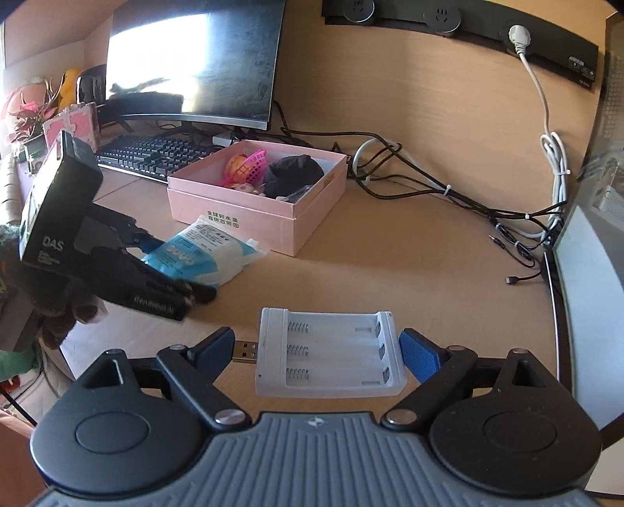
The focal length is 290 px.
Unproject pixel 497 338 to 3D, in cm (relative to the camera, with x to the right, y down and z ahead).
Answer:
(19.0, 7.8, 25.8)

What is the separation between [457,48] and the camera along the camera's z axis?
0.34 meters

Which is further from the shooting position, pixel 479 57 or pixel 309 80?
pixel 309 80

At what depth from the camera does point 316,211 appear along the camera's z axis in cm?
36.6

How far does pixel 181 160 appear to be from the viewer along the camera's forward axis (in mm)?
485

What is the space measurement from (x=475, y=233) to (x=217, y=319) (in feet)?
1.30

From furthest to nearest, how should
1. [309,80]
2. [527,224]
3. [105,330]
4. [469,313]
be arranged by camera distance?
[309,80] > [527,224] > [469,313] > [105,330]

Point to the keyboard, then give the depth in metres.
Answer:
[155,155], 0.513 metres

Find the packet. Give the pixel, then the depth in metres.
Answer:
(206, 254), 0.267 metres

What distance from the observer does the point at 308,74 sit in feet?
1.65

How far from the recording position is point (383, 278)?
32.1cm

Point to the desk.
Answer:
[429,254]

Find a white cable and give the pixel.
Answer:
[546, 129]

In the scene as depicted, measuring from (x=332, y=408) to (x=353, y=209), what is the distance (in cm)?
31.4

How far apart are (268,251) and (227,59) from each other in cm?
40.2

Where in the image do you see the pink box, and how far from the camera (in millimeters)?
(272, 210), 310 millimeters

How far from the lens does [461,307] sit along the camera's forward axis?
0.29m

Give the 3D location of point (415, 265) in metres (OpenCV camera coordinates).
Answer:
(0.120, 0.002, 0.342)

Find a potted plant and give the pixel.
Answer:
[29, 113]

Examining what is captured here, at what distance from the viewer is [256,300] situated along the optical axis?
0.929ft

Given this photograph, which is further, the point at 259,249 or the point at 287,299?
the point at 259,249

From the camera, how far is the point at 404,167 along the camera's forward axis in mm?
512

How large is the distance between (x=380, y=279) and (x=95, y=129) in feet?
2.99
